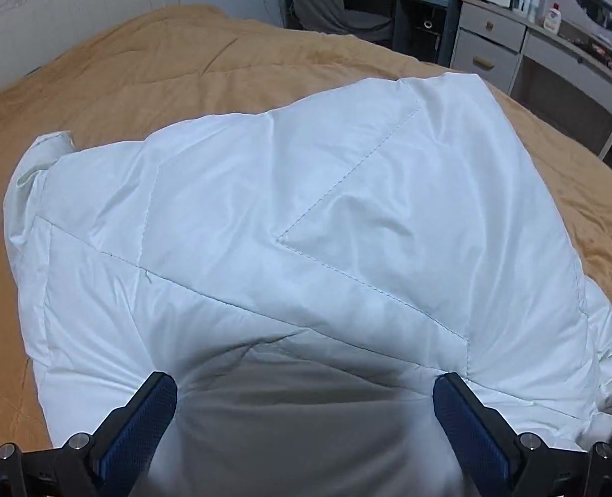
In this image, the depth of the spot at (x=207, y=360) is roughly 4.5 inches.
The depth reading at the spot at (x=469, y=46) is 36.7 inches.
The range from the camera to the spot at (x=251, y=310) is 4.7 inches.
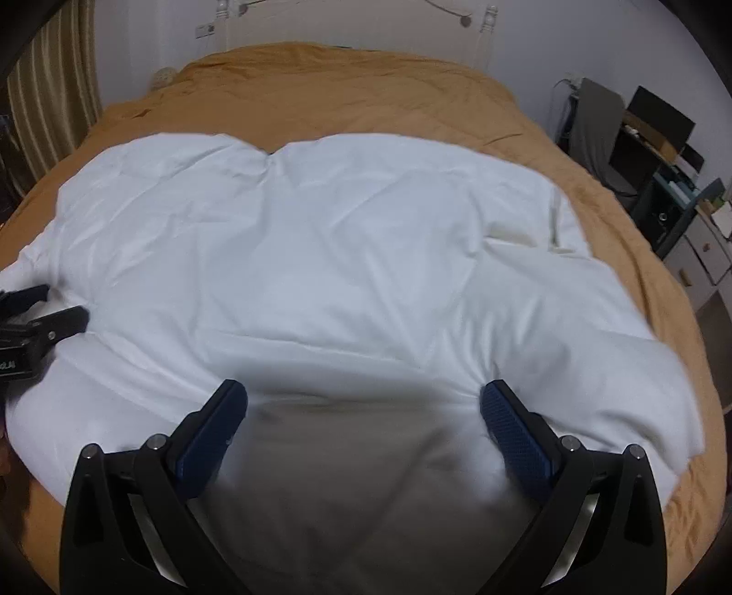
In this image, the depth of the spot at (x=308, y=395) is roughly 5.0 inches.
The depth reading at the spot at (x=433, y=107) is 24.5 inches.
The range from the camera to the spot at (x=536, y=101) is 45.4 inches.
